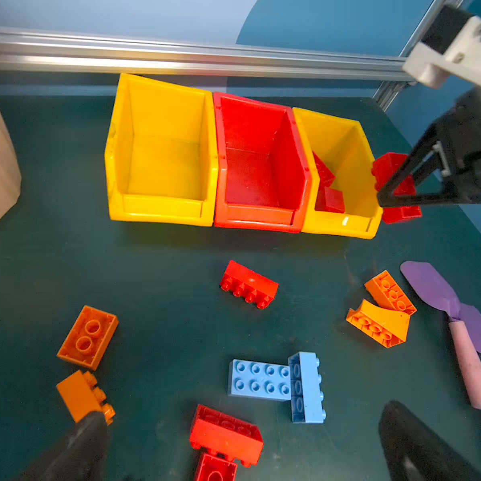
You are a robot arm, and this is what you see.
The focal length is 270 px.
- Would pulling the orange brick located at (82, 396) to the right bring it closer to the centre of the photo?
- Yes.
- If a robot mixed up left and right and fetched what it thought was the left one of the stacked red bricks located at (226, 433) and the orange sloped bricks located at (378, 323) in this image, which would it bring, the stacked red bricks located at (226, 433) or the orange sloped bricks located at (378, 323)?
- The orange sloped bricks.
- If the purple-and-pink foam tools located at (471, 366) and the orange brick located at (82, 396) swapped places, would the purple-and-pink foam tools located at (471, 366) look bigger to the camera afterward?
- Yes.
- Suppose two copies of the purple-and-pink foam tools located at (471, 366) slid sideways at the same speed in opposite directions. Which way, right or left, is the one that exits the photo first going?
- Right.
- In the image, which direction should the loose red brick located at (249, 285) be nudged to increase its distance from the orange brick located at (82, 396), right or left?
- Right.
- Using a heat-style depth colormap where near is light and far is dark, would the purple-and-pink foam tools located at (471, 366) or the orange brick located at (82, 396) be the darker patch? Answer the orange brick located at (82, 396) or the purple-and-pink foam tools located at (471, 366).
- The purple-and-pink foam tools.
